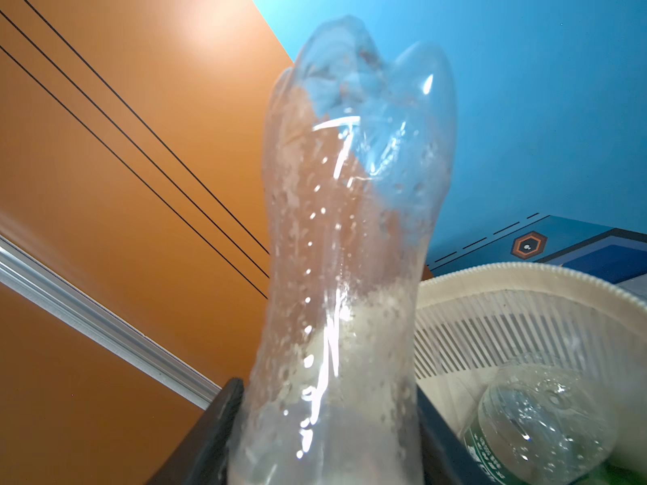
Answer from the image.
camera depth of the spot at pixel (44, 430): 18.3 in
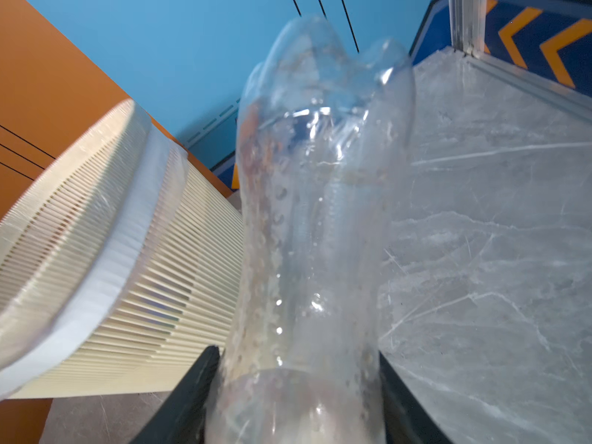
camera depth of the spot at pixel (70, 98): 16.4 in
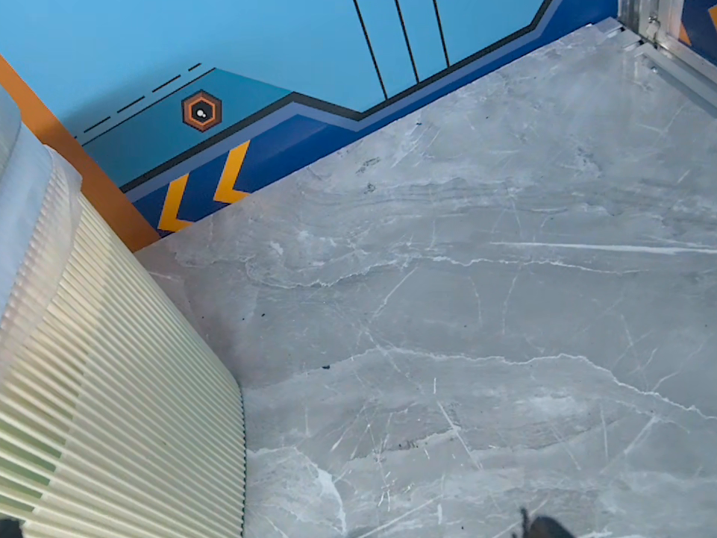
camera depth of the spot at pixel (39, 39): 16.6 in
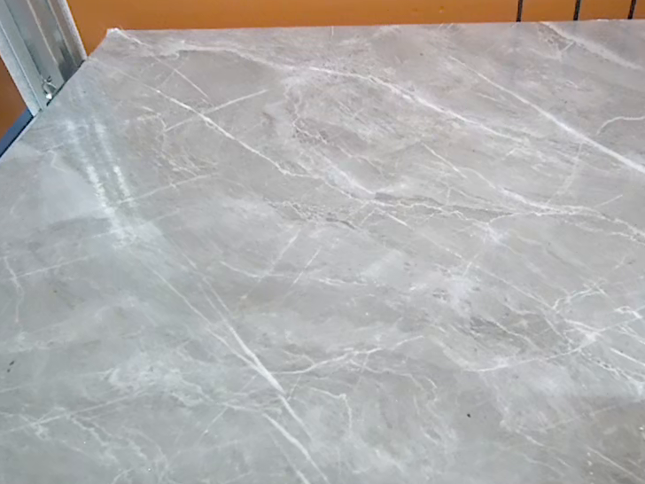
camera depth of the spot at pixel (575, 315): 8.7 in
